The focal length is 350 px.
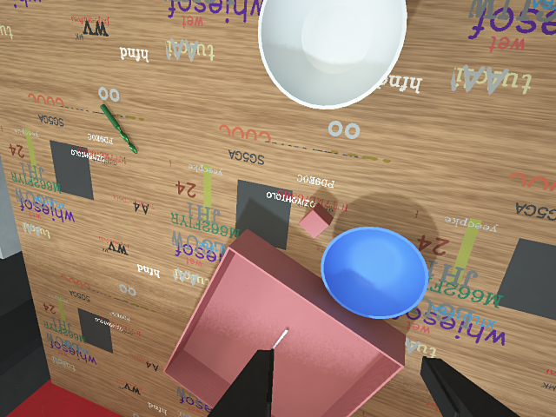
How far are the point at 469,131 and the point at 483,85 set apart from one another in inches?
1.55

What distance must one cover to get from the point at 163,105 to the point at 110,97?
78 millimetres

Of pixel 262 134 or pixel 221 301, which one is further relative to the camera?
pixel 221 301

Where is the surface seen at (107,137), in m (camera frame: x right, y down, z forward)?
(-0.224, -0.093, 0.464)

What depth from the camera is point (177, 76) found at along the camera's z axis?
1.308ft

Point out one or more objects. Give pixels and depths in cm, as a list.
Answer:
- bin (308, 349): 46.7 cm
- bowl (374, 272): 39.4 cm
- cube (316, 221): 37.4 cm

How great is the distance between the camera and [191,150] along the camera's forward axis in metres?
0.426

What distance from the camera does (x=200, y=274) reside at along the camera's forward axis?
491 mm

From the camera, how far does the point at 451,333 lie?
1.287 feet

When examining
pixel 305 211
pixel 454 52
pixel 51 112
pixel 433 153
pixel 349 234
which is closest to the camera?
pixel 454 52

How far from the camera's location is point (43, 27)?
1.436ft

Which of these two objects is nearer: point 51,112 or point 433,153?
point 433,153

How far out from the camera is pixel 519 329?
365mm

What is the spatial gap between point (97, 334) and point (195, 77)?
0.490 m

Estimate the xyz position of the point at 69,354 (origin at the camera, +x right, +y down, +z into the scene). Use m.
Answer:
(-0.401, 0.282, 0.679)

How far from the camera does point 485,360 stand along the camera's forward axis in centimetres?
39.0

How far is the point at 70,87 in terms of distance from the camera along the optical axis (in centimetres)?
45.6

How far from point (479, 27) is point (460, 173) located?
0.405ft
